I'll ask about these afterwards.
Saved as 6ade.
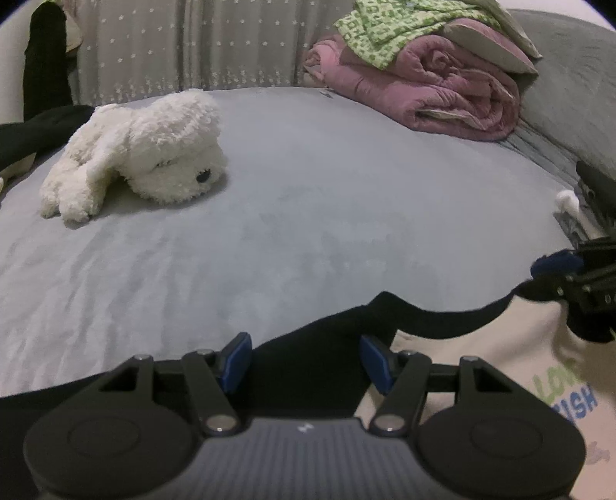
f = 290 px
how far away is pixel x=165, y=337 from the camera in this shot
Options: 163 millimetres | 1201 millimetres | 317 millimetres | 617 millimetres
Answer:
163 millimetres
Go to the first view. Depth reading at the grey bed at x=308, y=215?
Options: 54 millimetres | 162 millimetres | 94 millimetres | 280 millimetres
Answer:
280 millimetres
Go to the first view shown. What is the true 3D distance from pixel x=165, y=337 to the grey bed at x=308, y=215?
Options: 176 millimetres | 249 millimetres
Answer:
176 millimetres
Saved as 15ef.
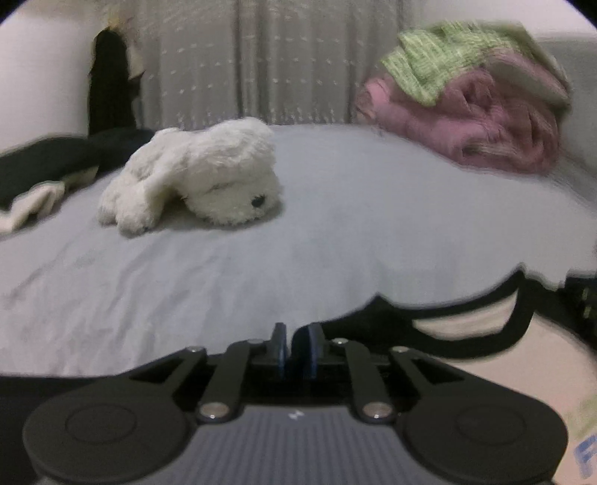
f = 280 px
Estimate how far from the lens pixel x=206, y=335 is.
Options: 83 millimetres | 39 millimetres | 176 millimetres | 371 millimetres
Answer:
176 millimetres
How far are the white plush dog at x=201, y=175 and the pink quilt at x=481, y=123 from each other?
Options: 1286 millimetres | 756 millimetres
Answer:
756 millimetres
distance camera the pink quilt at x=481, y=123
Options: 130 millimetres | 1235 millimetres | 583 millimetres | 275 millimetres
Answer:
583 millimetres
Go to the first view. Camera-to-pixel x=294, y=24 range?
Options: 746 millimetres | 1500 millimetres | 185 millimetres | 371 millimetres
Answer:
1500 millimetres
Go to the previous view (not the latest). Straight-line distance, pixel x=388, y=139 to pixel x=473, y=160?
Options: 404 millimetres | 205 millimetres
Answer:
205 millimetres
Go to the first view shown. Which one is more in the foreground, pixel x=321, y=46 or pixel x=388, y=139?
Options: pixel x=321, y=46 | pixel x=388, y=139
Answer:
pixel x=388, y=139
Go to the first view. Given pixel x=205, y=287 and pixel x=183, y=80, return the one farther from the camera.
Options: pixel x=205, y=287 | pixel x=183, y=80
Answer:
pixel x=183, y=80
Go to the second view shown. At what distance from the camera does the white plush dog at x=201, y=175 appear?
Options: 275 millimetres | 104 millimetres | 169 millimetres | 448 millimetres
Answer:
275 millimetres
